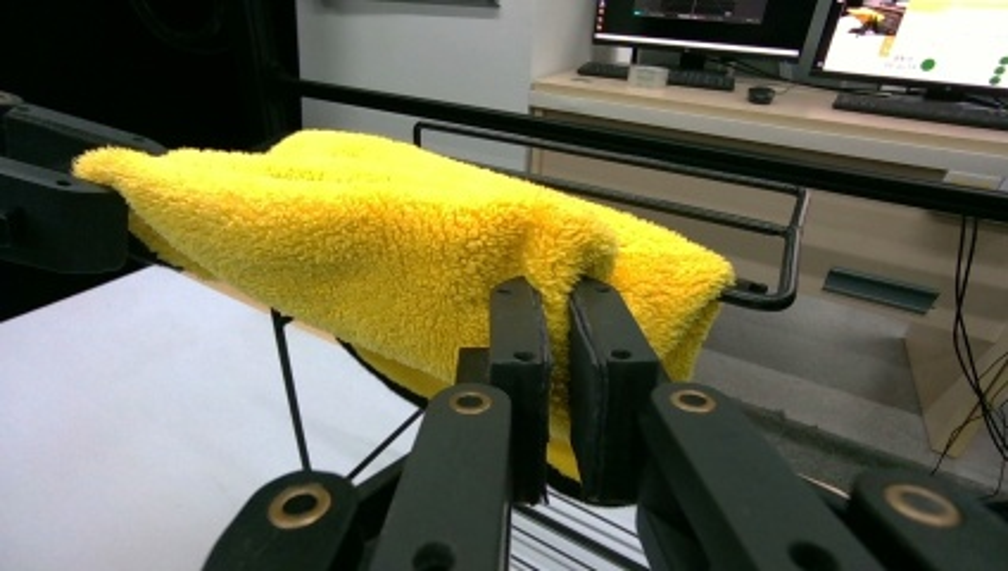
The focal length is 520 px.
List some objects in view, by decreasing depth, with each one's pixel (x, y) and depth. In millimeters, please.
black keyboard: [678, 77], 1447 mm
black computer mouse: [757, 93], 1232 mm
computer monitor: [940, 48], 1212 mm
black keyboard: [902, 108], 1158 mm

